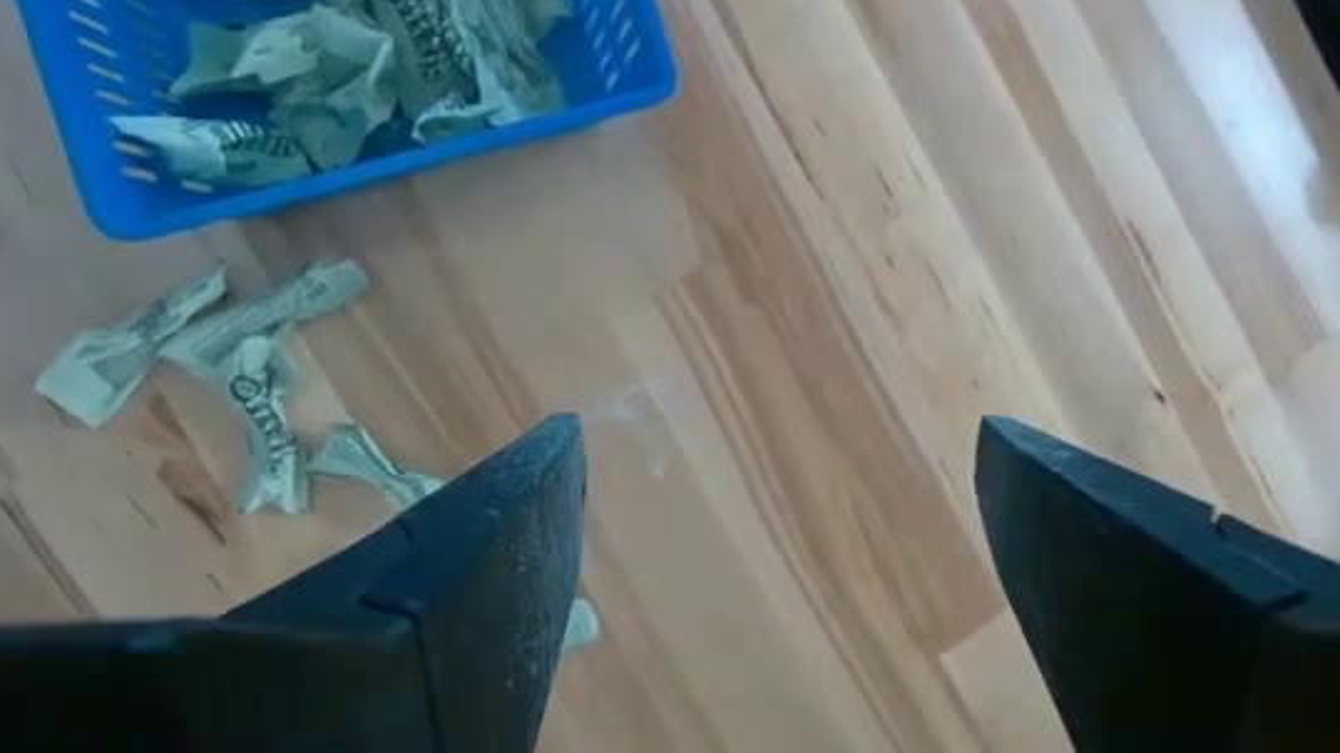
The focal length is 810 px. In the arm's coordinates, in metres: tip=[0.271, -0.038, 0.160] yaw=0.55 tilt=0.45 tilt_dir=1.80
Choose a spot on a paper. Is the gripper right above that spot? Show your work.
Paper: pixel (98, 369)
Going straight down, the gripper lands at: (668, 395)
Error right in the image ≈ -0.173 m
Error up in the image ≈ 0.009 m
Image right, in the arm's axes = (cos(yaw), sin(yaw)) = (cos(0.55), sin(0.55)) = (0.853, 0.523)
Image up, in the arm's axes = (-sin(yaw), cos(yaw)) = (-0.523, 0.853)
Move = error right × image right + error up × image up = -0.173 × (0.853, 0.523) + 0.009 × (-0.523, 0.853) = (-0.152, -0.083) m
Target = tip + move = (0.271, -0.038) + (-0.152, -0.083) = (0.119, -0.121) m
Length of the move = √((-0.152)² + (-0.083)²) = 0.173 m
Lined up (within 0.02 m)? 0.173 ≥ 0.02, so no
